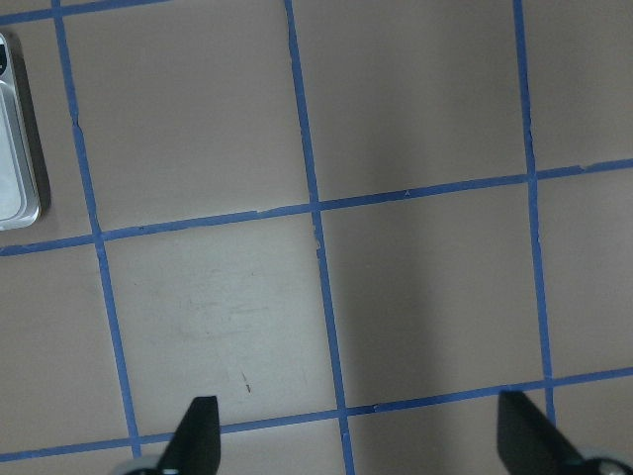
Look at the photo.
Input: i need the depth for the point at (568, 229)
Report lengths in centimetres.
Output: 51.0
Input: i need the depth for the point at (216, 323)
Report lengths in centimetres.
Output: 51.3
Input: What distance separates the point at (10, 396) from the camera (centimetres)?
Output: 51.7
Input: How far is the point at (10, 396) away from the point at (321, 143) (centimetres)?
Output: 45.3
Input: What's the distance to the point at (487, 378) from the camera position (centimetres)?
Output: 52.6
Input: Could you estimate how far the point at (87, 244) is from the camera (centimetres)?
Output: 50.2
Input: How far is the point at (561, 265) to the point at (87, 244) (centimetres)?
Output: 52.7
Input: Distance of the point at (561, 265) from the lens (centimetres)?
Output: 51.4
